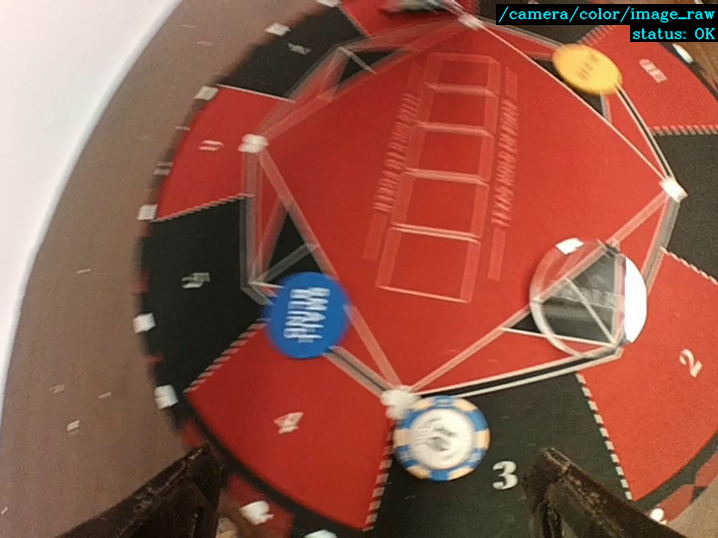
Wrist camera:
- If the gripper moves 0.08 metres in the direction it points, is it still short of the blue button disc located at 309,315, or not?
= yes
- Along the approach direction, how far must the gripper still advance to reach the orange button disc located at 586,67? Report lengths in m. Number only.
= 0.193
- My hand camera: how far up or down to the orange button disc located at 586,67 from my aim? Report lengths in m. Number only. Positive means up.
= 0.138
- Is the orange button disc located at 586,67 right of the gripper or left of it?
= right
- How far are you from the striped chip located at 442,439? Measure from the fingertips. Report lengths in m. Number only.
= 0.074
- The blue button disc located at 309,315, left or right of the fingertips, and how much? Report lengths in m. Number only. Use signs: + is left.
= 0.035
